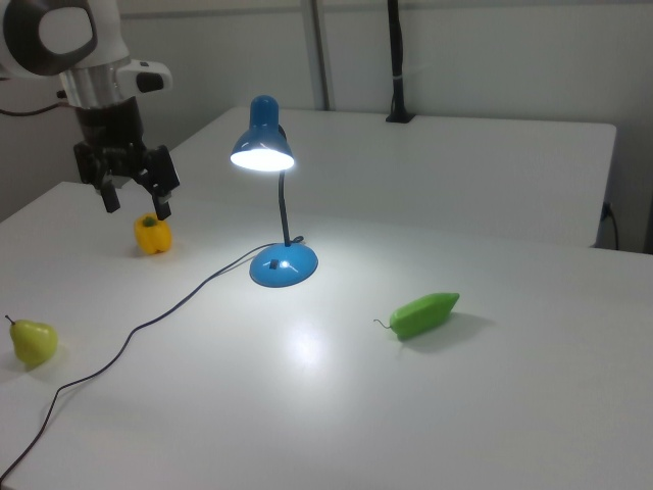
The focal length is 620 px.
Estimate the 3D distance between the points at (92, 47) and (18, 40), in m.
0.096
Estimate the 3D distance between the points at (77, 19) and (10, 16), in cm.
6.9
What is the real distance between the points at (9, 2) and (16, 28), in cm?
2.6
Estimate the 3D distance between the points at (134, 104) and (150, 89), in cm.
3.4
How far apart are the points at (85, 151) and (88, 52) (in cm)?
17.5
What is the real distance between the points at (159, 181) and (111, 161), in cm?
7.8
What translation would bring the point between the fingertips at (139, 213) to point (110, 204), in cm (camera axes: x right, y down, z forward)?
-4.3, -1.4, 0.8
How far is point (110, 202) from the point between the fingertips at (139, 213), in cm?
4.7
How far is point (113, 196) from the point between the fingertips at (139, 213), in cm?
4.9
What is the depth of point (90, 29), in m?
0.692
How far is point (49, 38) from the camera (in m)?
0.648
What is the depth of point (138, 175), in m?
0.817
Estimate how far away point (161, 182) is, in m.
0.808
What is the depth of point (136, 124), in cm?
80.0
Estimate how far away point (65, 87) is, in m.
0.757
